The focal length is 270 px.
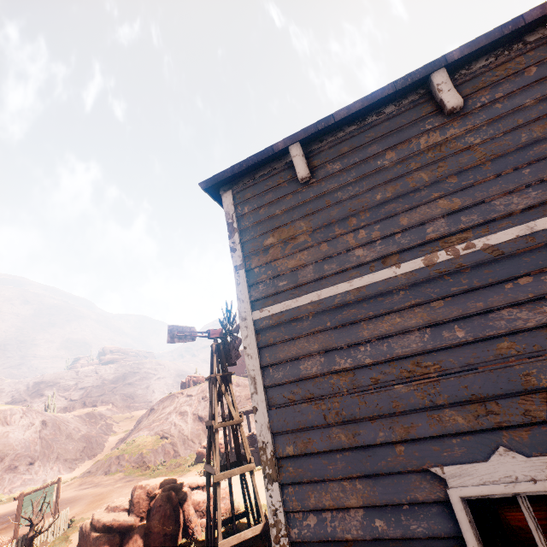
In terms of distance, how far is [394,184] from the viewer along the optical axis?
3092 mm

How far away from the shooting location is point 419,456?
7.42ft

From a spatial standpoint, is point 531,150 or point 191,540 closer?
point 531,150

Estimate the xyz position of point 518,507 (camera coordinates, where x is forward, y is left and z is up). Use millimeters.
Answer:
(5883, -5267, -5028)

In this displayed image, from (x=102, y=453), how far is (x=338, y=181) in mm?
52591

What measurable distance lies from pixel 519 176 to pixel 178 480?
1466 centimetres

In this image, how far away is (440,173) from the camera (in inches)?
114

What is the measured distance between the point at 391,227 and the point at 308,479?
261 centimetres

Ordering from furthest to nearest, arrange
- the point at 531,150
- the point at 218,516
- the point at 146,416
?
the point at 146,416 → the point at 218,516 → the point at 531,150

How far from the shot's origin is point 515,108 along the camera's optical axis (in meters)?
2.80

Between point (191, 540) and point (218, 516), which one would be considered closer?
point (218, 516)

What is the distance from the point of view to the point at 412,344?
2.53 m

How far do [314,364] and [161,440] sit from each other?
37.2 meters

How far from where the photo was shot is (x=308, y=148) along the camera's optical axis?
3713 mm

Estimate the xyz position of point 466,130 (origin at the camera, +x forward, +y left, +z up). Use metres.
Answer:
(2.94, -2.07, 1.54)

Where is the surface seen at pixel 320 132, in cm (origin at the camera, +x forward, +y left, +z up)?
(356, -62, 184)

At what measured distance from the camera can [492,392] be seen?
7.20 ft

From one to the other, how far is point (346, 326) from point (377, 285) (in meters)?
0.53

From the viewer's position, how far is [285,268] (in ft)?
10.9

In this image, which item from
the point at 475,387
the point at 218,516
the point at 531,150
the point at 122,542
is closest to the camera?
the point at 475,387

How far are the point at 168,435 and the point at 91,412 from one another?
30.9m

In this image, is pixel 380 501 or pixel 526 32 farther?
pixel 526 32

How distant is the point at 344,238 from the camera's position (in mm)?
3135
